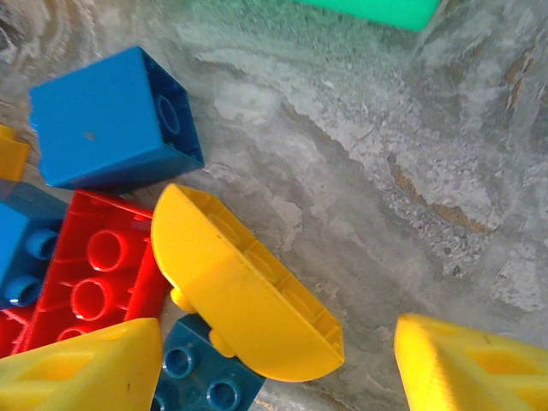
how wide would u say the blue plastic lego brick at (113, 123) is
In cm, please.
5.0
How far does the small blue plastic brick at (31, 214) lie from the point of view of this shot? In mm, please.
101
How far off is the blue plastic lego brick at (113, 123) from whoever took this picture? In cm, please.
9.5
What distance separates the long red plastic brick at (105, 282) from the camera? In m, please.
0.106
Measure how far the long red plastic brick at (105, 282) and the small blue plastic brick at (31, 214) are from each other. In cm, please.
3.0
